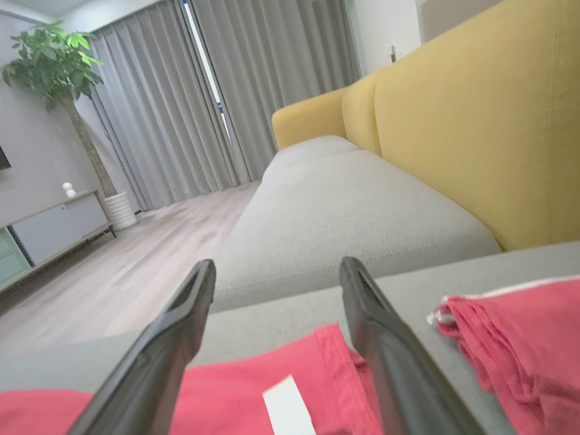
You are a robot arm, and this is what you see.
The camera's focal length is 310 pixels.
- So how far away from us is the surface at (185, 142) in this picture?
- Approximately 11.9 feet
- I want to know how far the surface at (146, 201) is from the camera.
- Approximately 12.7 feet
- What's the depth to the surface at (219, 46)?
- Approximately 10.9 feet
